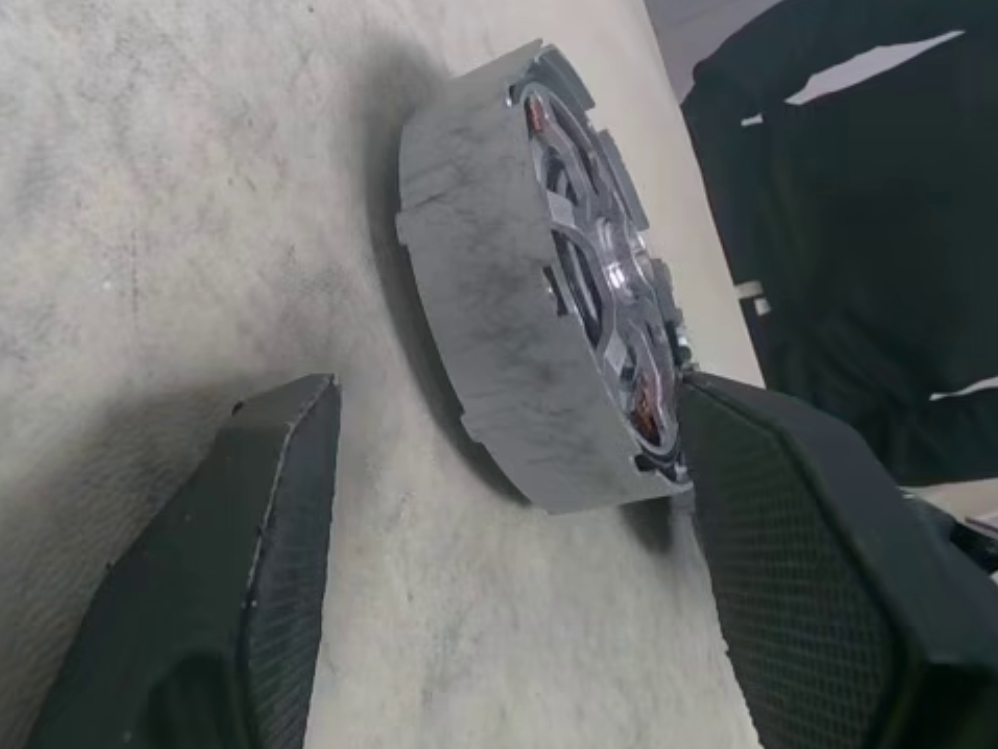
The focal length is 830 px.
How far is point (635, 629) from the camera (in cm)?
19.4
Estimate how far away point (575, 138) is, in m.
0.17
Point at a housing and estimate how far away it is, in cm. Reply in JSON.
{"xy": [552, 326], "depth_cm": 13.3}
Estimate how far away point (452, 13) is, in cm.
21.2
